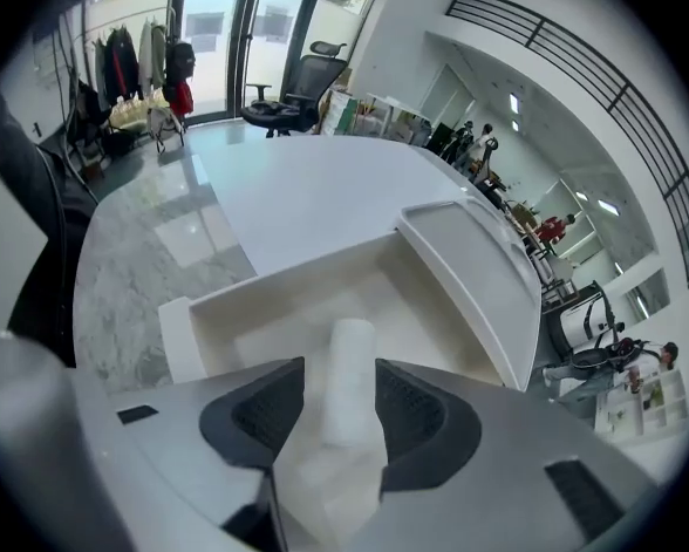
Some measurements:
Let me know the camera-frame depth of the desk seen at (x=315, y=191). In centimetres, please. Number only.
27.2
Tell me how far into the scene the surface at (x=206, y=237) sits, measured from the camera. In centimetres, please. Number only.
18.2
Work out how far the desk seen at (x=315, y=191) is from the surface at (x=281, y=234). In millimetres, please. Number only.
108
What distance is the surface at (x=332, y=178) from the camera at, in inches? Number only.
11.9
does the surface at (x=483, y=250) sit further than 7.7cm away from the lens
yep
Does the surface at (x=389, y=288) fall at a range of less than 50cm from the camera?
yep
